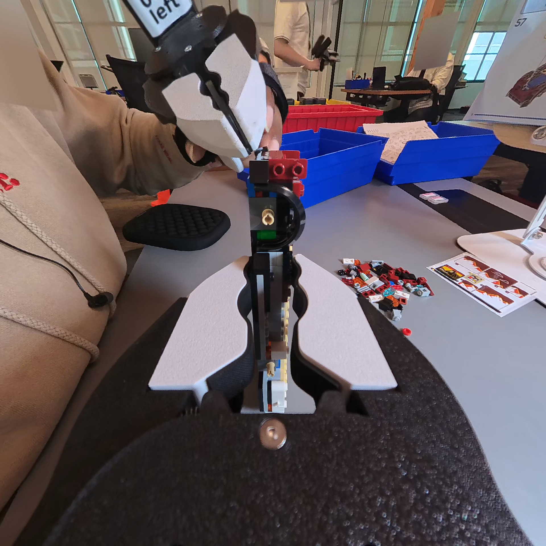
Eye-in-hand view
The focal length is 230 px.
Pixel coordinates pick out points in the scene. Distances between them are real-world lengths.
From point (473, 51) to point (336, 191) it is 6859 millimetres.
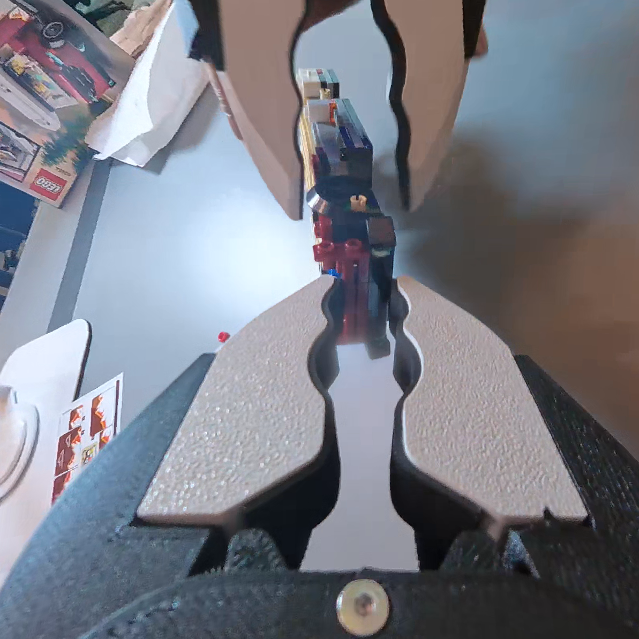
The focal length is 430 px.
From point (218, 275) to point (549, 460) it is 294 millimetres.
